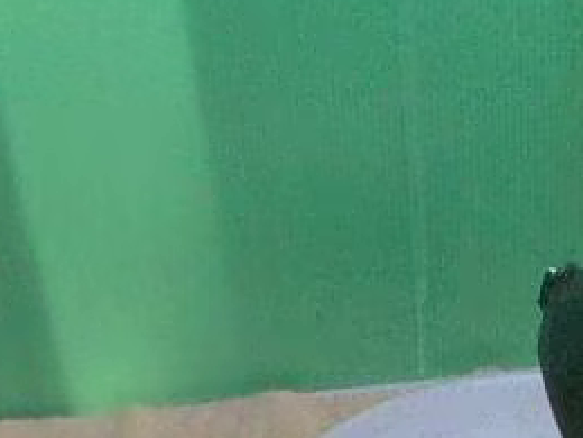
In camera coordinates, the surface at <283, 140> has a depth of 37.4 centimeters.
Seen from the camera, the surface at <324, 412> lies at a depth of 40.0 centimeters.
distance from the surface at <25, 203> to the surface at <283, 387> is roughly 14.1 centimeters
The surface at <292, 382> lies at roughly 41.5 centimeters from the camera.
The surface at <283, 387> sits 41.5 centimeters from the camera.
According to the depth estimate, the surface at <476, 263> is 39.8 centimeters from the camera.
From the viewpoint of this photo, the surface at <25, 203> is 37.8 centimeters away.
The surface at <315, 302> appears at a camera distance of 40.0 centimeters.
